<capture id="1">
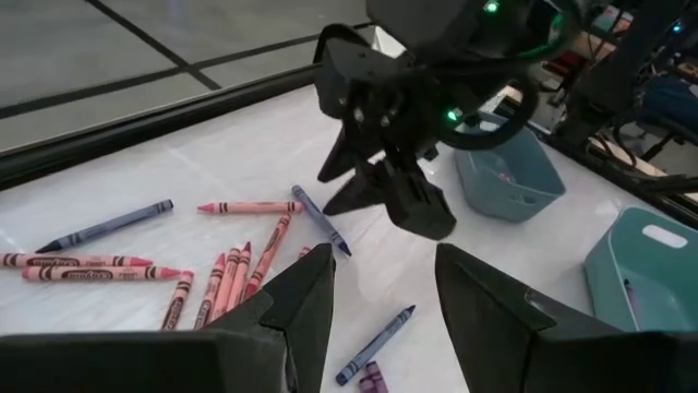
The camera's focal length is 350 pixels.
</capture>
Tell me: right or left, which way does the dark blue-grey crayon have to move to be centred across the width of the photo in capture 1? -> Right
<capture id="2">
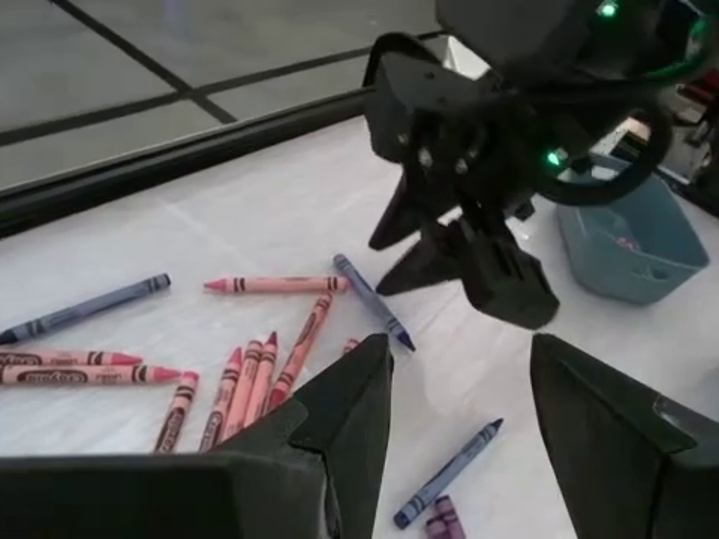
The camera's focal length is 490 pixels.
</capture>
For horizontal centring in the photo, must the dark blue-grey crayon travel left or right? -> Right
